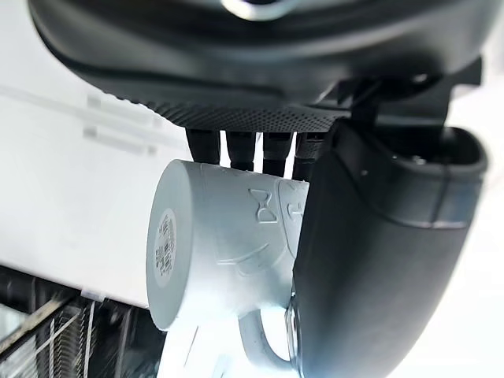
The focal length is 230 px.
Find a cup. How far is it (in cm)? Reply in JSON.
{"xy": [221, 245], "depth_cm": 8.7}
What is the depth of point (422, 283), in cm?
5.2
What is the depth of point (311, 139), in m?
0.12
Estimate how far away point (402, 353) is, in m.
0.06
